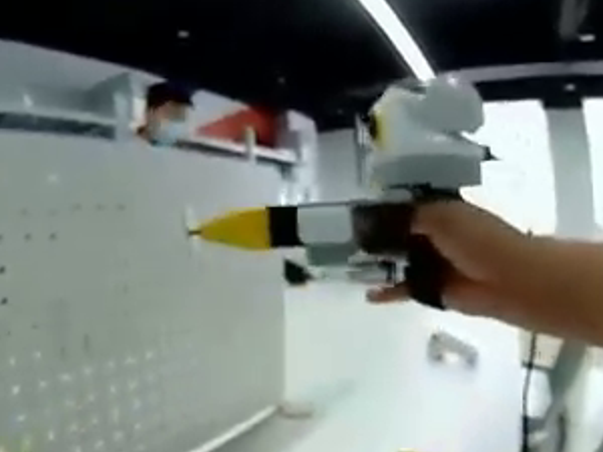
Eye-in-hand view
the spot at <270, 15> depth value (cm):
334.9
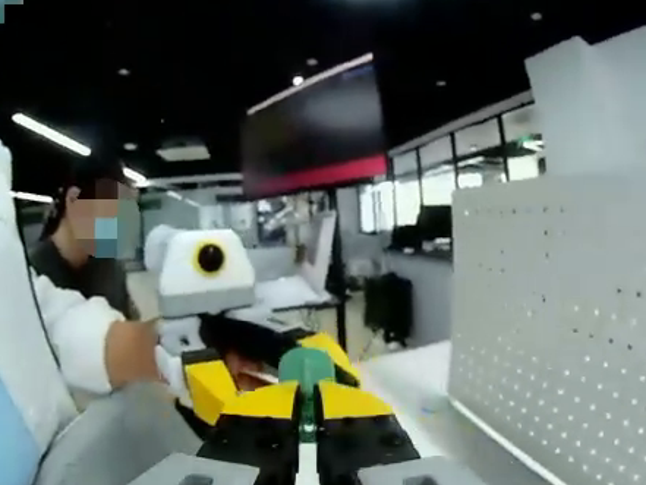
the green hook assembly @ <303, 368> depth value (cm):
12.4
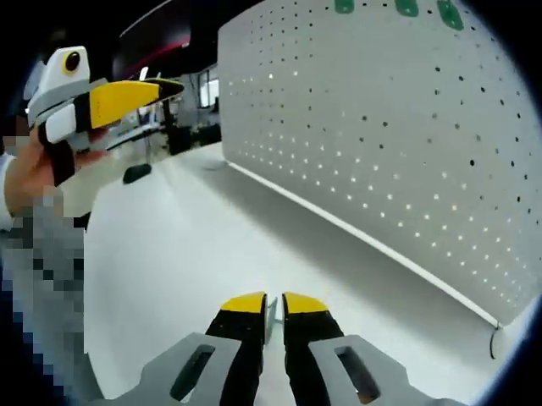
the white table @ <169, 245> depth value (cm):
21.1
